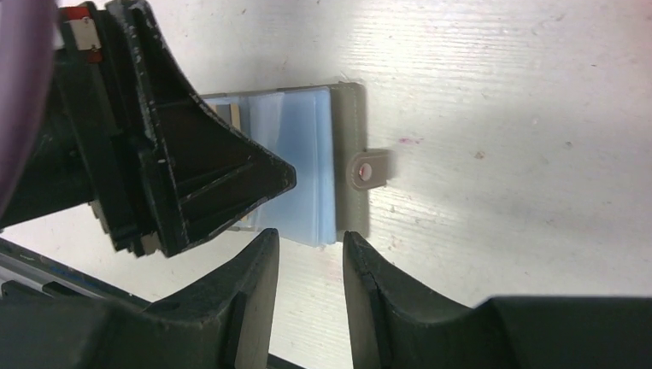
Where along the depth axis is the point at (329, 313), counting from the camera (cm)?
27.7 cm
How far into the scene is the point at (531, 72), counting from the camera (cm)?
19.8 cm
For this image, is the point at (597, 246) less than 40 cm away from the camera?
yes
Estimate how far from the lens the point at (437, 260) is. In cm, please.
23.8 cm
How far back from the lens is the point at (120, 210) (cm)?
14.2 cm
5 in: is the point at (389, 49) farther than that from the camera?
yes
